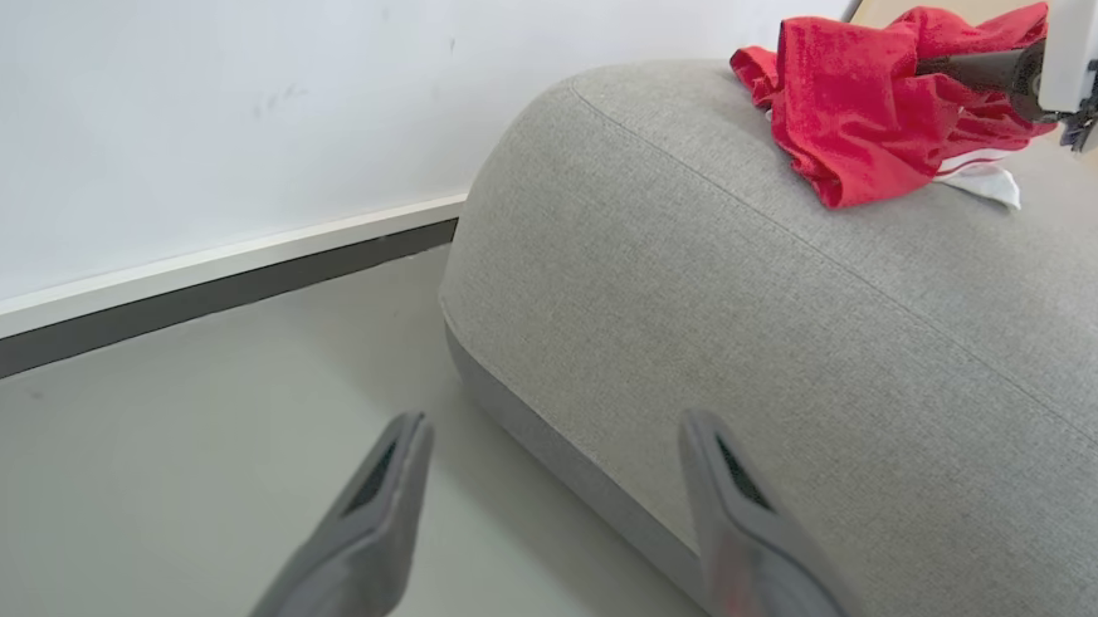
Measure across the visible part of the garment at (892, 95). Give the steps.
True span ≈ 10.2 cm
Edges: (887, 28), (901, 193)
Span in the image = √((901 - 887)² + (193 - 28)²) = 166 px
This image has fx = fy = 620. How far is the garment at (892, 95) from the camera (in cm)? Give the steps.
Distance from the camera = focal length × true span / span in the image = 620 × 10.2 / 166 = 38.1 cm
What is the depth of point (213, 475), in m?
0.48
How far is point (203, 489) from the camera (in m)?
0.47
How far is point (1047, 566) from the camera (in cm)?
31.7
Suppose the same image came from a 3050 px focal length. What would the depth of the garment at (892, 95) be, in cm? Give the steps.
Distance from the camera = focal length × true span / span in the image = 3050 × 10.2 / 166 = 187.4 cm
